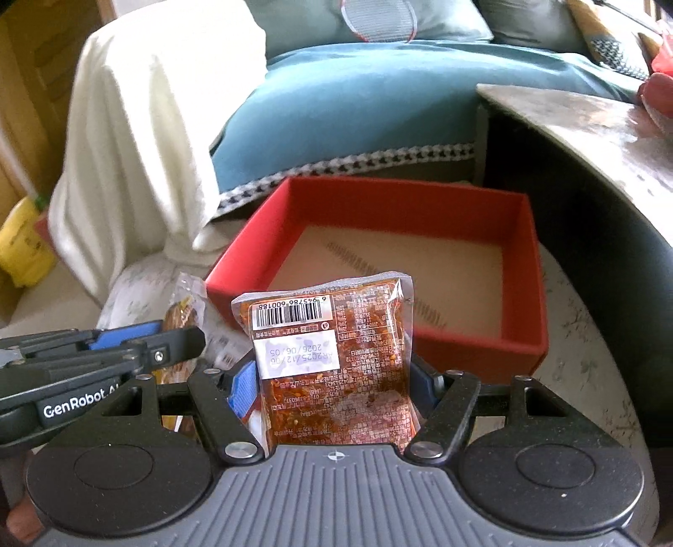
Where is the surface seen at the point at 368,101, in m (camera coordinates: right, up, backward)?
(0.042, 0.223, -0.335)

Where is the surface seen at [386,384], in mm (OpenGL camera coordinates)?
(21, -39, -119)

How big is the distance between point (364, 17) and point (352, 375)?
0.900 m

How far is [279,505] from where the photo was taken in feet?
0.140

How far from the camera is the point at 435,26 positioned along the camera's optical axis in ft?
2.093

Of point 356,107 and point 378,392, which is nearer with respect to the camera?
point 378,392

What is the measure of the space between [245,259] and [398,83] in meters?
0.289

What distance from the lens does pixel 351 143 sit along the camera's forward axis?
355 mm

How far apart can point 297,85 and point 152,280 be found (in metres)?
0.337

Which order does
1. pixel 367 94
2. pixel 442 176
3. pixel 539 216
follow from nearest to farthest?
1. pixel 539 216
2. pixel 367 94
3. pixel 442 176

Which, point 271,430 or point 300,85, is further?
point 300,85

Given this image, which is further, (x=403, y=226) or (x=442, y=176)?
(x=442, y=176)

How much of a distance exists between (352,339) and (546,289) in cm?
26.5

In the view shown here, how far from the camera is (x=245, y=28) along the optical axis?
1.523ft

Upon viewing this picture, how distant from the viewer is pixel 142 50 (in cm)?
23.1

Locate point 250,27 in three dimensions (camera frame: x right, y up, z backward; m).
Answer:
(-0.182, 0.562, -0.501)

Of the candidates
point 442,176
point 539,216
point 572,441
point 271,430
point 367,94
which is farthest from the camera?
point 442,176

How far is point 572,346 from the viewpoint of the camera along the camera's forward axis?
0.760 feet

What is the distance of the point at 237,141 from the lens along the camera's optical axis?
34.4 cm

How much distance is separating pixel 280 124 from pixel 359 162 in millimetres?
108

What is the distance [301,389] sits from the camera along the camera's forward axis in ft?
0.390

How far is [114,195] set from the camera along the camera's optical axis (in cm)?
35.1

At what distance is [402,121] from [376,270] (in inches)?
7.51
